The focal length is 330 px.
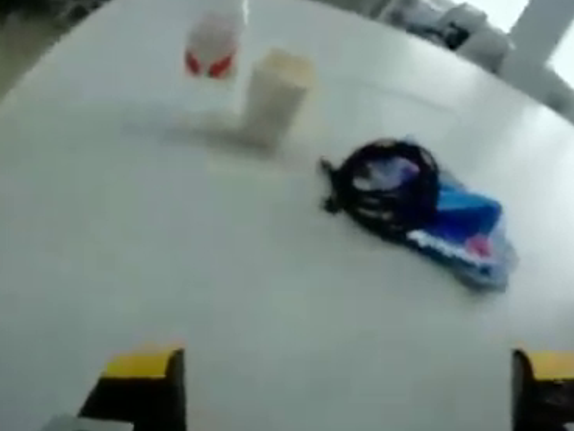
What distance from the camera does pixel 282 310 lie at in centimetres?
23.2

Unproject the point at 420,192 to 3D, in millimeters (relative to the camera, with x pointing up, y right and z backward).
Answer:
(23, 127, -297)

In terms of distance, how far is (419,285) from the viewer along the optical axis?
280 mm

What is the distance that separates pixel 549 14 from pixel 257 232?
130.35 inches

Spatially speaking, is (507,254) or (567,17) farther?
(567,17)

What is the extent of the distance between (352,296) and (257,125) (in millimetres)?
199

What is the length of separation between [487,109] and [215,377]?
867 mm

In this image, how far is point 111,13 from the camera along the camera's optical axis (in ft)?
1.595

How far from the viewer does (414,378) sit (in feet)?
0.711

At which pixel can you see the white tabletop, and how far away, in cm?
(145, 210), 25.4 cm

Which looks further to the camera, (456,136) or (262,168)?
(456,136)

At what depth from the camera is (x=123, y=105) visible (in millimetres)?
328

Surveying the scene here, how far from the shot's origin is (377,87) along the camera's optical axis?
0.544 m

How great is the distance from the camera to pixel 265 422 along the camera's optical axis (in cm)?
17.6

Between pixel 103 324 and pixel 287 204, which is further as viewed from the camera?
pixel 287 204

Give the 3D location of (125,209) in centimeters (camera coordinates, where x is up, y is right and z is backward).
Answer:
(0.5, -13.3, -24.8)

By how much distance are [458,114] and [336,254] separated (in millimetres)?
516

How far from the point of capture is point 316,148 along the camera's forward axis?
37.0 cm
